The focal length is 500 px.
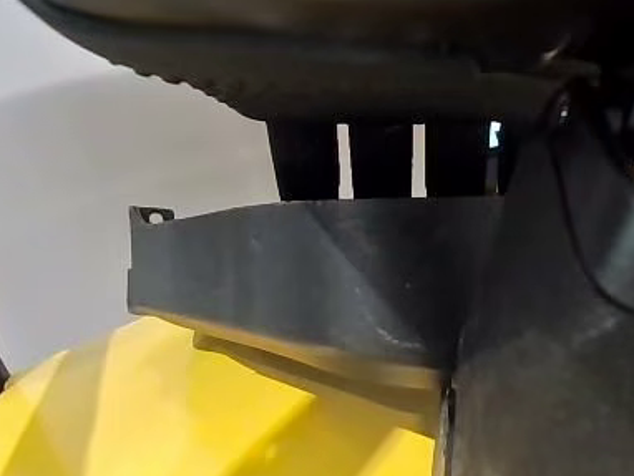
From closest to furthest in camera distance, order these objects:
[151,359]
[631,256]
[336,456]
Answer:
[631,256]
[336,456]
[151,359]

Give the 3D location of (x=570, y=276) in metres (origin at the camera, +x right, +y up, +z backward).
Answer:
(0.032, -0.005, -0.059)

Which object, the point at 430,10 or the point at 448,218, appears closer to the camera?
the point at 430,10

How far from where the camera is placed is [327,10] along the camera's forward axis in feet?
0.181

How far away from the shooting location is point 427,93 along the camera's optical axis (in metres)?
0.069

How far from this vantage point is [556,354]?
2.50 inches

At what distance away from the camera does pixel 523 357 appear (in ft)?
0.225

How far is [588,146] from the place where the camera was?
0.184 feet

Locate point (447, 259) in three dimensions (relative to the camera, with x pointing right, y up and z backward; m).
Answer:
(0.022, -0.004, -0.085)

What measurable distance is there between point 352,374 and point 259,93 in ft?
0.178

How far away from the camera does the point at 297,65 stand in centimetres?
6.4

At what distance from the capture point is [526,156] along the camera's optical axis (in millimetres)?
66

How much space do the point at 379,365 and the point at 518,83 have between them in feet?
0.177

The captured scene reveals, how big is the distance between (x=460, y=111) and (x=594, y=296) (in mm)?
35

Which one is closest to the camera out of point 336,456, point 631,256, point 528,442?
point 631,256

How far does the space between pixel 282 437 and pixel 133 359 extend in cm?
8.4

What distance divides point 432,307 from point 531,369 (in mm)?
22

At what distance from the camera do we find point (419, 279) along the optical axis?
8.7 centimetres

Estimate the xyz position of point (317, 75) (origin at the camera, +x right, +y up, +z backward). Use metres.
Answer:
(0.000, 0.021, -0.067)

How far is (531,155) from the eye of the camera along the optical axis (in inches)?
2.56

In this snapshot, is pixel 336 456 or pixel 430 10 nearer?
pixel 430 10

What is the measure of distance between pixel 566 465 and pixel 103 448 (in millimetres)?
102
